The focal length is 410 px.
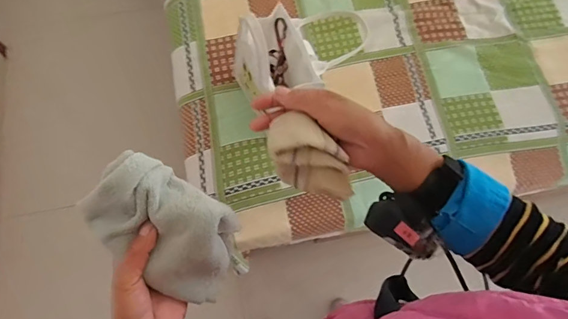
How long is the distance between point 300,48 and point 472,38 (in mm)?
546

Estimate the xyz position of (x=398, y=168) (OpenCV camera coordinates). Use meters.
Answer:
(0.108, 0.009, 0.397)

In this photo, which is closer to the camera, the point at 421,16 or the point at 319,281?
the point at 421,16

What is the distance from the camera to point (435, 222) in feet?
1.287

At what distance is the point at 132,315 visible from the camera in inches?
13.69

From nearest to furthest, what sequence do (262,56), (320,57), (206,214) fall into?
(206,214)
(262,56)
(320,57)

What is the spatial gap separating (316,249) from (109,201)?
1532mm

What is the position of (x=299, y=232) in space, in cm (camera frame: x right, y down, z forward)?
(3.6, 17.3, 98.3)

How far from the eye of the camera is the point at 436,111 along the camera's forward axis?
105.3 centimetres

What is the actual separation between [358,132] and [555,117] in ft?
3.046

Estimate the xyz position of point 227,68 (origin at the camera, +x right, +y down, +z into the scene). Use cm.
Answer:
(-14.6, -23.7, 106.8)

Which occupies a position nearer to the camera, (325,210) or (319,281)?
(325,210)

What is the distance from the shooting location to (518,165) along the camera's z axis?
1.066 meters

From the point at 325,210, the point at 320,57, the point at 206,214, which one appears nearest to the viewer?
the point at 206,214

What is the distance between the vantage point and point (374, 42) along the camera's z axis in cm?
112.7

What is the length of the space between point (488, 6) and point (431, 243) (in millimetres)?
1023

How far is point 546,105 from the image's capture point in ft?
3.544

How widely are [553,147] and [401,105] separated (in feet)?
1.332

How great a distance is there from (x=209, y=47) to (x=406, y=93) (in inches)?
20.81

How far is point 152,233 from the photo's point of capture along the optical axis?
14.47 inches

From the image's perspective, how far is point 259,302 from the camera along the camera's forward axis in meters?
1.820

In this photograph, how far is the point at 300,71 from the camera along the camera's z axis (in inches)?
35.39

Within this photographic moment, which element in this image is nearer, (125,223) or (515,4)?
(125,223)
